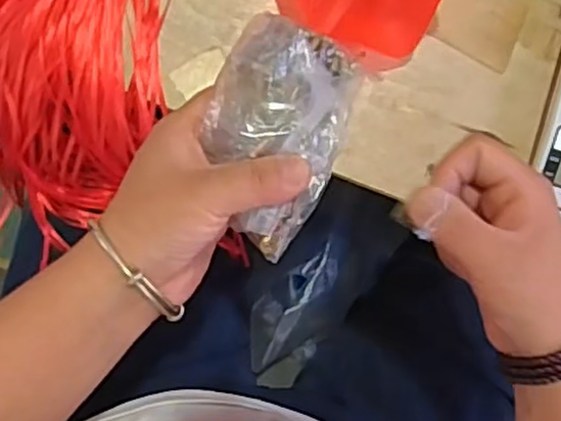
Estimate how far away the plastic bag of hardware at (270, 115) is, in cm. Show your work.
Opposite edges: (320, 35), (234, 231)
True size ≈ 10.6 cm
Size in pixels = √((320 − 234)² + (231 − 35)²) = 214 px
Focal length ≈ 690 px
Depth = focal length × true size ÷ size in pixels = 690 × 10.6 ÷ 214 = 34.2 cm
